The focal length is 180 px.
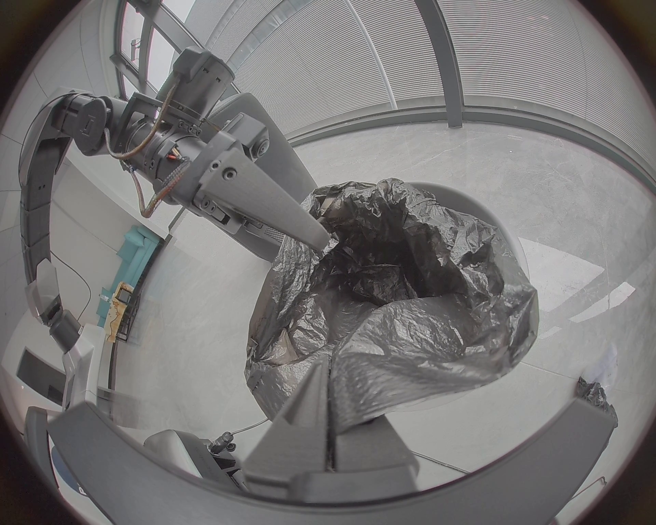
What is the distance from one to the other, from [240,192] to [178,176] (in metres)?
0.045

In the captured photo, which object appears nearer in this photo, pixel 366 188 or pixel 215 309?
pixel 366 188

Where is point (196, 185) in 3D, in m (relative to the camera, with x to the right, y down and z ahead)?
(-0.073, -0.042, 0.079)

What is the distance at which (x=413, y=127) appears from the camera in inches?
26.76

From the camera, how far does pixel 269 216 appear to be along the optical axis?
3.31 inches

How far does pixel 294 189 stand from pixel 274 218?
1.282ft

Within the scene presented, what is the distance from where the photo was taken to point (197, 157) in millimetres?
77

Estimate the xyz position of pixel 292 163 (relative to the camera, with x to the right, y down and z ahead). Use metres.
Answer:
(-0.092, -0.258, 0.420)

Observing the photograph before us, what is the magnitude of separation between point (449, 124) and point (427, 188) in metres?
0.799

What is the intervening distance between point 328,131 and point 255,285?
108.7 centimetres

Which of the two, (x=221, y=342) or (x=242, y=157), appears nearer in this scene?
(x=242, y=157)

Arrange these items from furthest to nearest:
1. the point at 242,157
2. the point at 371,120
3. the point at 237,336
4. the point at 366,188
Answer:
1. the point at 371,120
2. the point at 237,336
3. the point at 366,188
4. the point at 242,157

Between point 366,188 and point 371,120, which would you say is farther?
point 371,120

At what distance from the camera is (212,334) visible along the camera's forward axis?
589 mm

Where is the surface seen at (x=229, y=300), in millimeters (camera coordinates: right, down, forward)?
(-391, 151, 638)

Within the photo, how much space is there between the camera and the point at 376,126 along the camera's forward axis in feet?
2.738

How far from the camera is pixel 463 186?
0.404 m

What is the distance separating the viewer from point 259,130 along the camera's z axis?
121mm

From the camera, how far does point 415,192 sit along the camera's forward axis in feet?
0.425

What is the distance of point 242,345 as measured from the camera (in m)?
0.498

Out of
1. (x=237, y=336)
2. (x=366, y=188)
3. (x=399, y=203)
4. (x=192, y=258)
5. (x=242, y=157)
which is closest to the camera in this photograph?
(x=242, y=157)

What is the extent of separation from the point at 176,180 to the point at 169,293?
1539 millimetres

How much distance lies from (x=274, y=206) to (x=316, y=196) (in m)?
0.101
